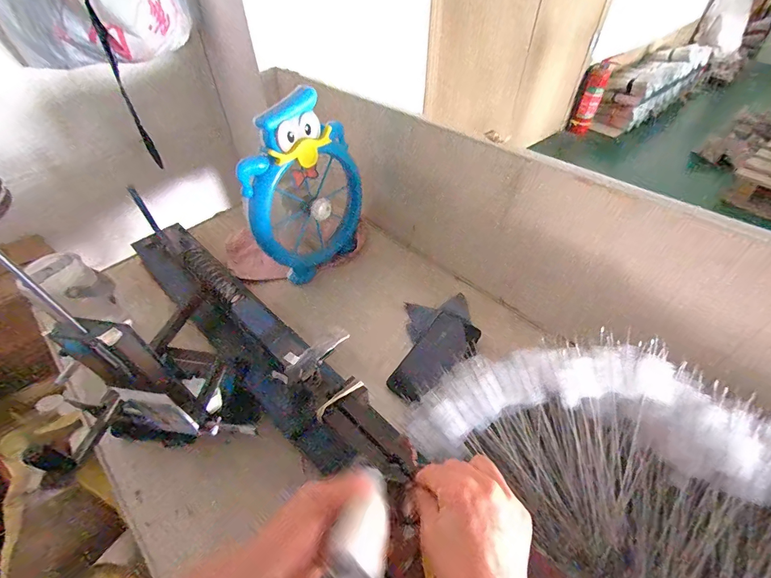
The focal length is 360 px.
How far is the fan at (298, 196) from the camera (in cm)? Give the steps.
Opposite edges: (298, 85), (298, 284)
Actual size ≈ 35.3 cm
Size in the image = 284 − 85 = 199 px
Depth = focal length × actual size ÷ size in the image = 360 × 35.3 ÷ 199 = 63.9 cm
